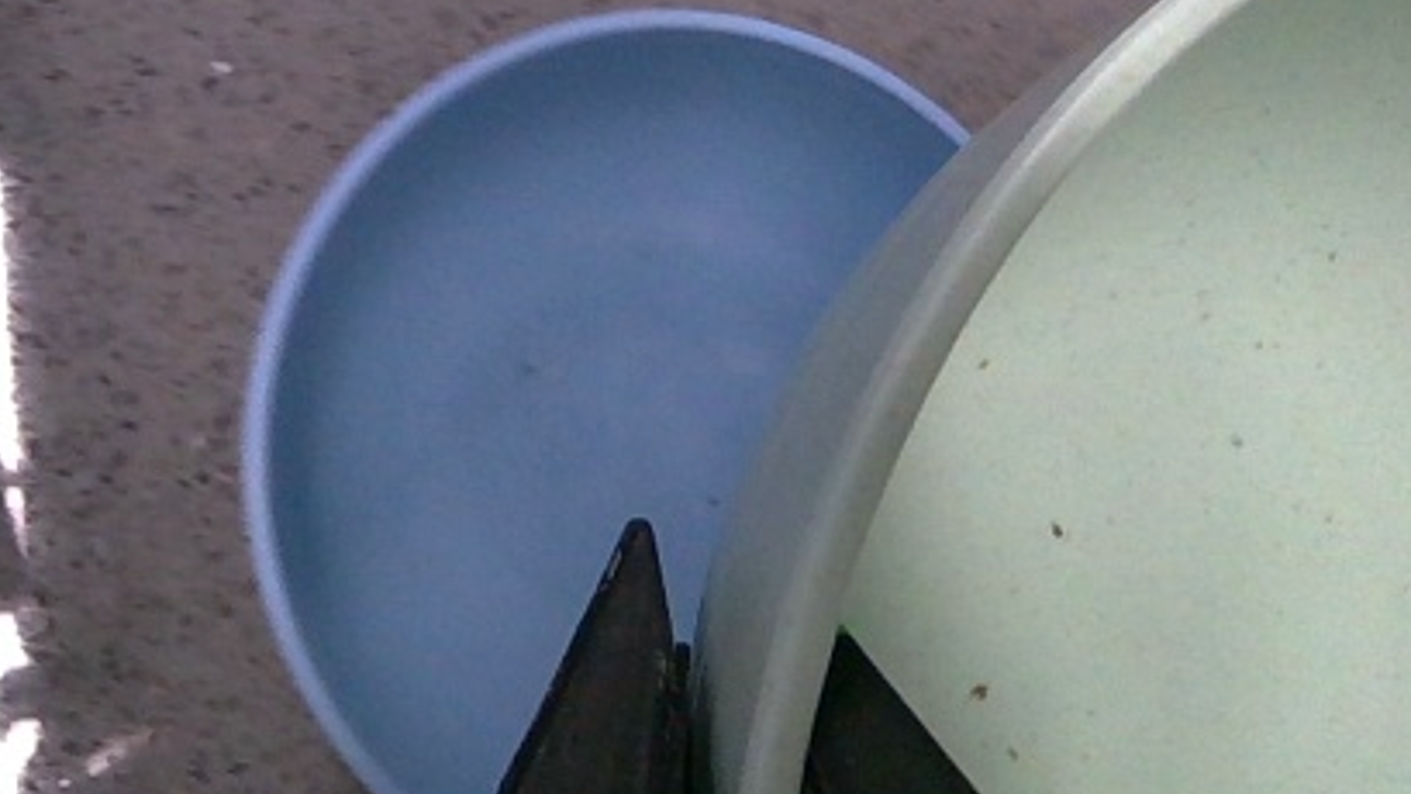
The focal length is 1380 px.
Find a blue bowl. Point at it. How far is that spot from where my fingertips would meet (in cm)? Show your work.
Where the fingertips would meet: pixel (650, 564), depth ≈ 10.0 cm
Blue bowl: pixel (553, 291), depth ≈ 22.5 cm
Ahead = object depth - fingertip depth = 22.5 - 10.0 = 12.5 cm
Right of the fingertips ≈ -0.6 cm
Down from the fingertips ≈ -1.7 cm
Total distance = sqrt(ahead^2 + right^2 + down^2) = sqrt(12.5^2 + (-0.6)^2 + (-1.7)^2) = 12.6 cm
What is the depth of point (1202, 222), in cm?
12.8
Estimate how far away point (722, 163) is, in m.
0.223
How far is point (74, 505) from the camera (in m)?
0.220
